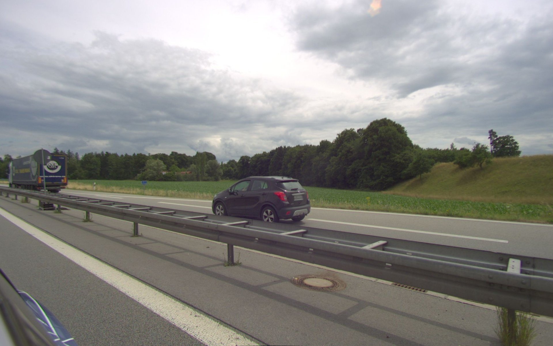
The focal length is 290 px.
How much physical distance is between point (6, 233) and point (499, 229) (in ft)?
46.1

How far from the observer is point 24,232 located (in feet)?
25.9

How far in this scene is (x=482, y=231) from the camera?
27.1 ft

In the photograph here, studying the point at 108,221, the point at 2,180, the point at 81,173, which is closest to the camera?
the point at 108,221

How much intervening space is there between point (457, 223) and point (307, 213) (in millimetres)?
5472

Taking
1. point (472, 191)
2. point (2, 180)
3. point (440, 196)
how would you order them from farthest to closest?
point (2, 180)
point (440, 196)
point (472, 191)

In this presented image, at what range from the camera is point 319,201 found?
8277 mm

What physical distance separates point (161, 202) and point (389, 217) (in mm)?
14593

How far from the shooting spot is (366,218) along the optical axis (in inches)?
443

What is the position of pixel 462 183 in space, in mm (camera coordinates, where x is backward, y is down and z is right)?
(-71339, 2670, 47377)

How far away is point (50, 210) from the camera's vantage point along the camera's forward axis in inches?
565

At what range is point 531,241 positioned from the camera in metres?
7.14

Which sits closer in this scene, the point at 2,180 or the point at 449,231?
the point at 449,231

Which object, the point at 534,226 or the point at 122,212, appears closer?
the point at 122,212

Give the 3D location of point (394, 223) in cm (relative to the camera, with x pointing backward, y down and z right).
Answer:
(-1001, 175, 426)

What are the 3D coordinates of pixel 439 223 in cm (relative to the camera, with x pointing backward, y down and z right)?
(-977, 170, 570)

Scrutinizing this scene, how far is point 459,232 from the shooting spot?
837 cm

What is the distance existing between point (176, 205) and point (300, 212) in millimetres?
10855

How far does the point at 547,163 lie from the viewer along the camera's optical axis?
59263 mm

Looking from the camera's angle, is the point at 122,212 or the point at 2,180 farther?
the point at 2,180

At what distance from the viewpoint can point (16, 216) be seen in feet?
37.2

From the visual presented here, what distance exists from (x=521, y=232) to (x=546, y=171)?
66.4 metres

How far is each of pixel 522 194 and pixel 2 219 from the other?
69.6 m
